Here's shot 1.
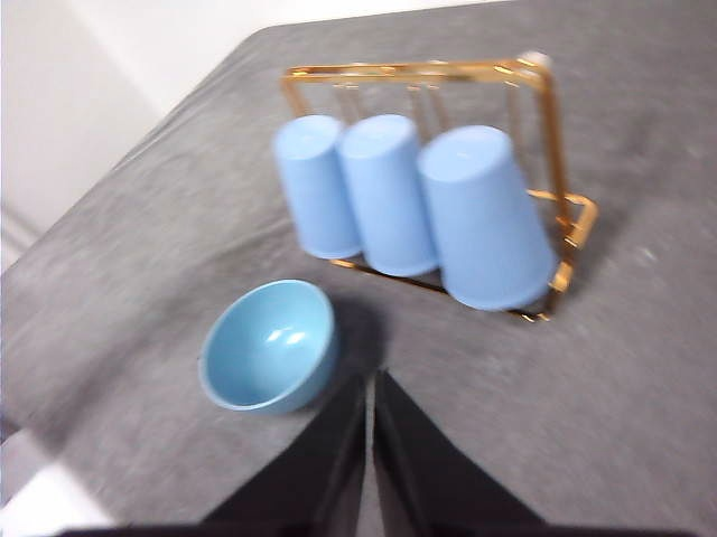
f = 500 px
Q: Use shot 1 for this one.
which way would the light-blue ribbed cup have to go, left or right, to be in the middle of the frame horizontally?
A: left
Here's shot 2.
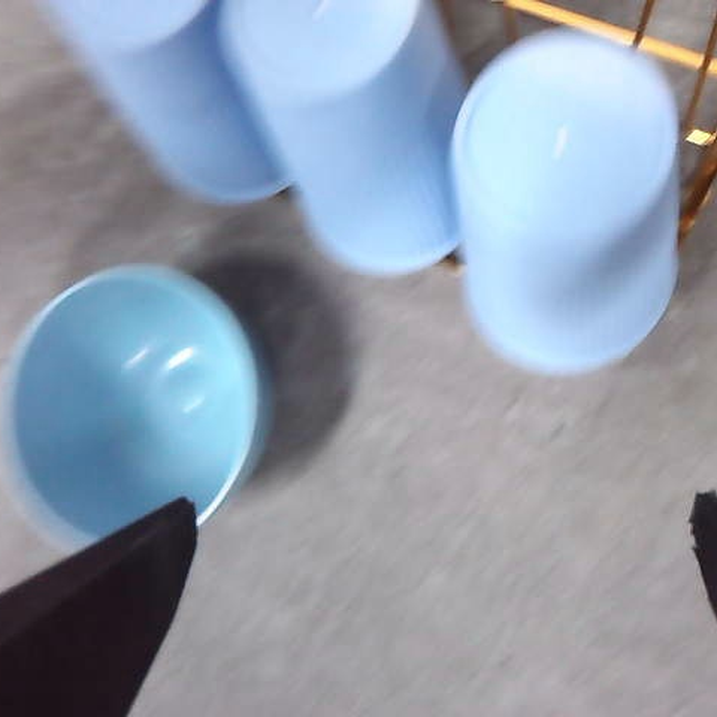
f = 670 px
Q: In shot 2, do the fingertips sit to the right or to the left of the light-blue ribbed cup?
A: left
